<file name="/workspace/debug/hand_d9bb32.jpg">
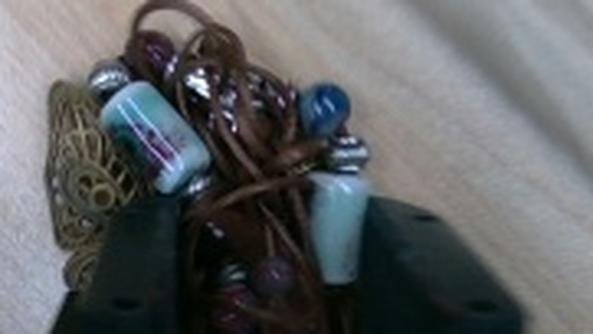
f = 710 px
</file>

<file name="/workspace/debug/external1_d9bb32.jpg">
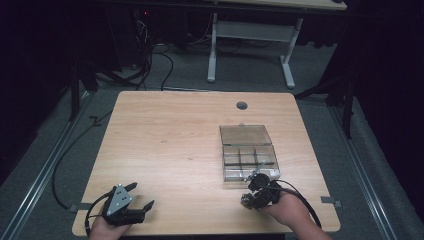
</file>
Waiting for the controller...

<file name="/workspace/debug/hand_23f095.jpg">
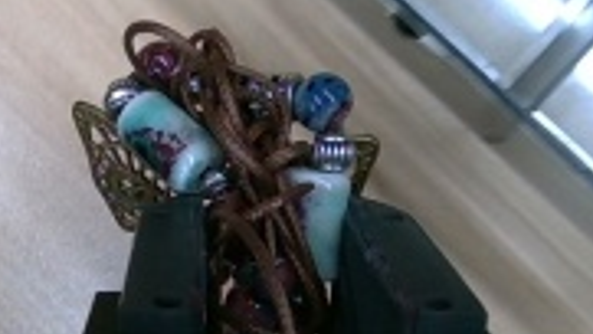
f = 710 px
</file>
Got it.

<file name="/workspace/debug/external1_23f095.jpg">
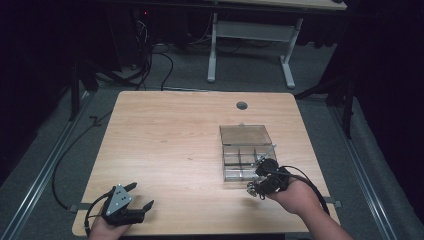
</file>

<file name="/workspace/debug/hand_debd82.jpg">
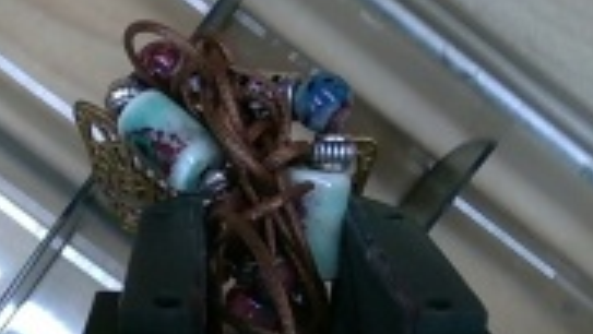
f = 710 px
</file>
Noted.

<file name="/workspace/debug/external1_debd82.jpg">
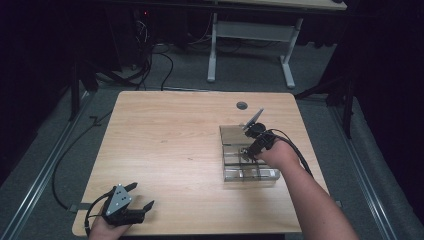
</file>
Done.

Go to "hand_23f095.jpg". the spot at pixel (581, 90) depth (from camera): 7 inches.
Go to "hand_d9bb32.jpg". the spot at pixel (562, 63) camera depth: 4 inches.
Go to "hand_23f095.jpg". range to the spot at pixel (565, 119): 7 inches.
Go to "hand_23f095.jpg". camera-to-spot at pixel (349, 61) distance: 7 inches.
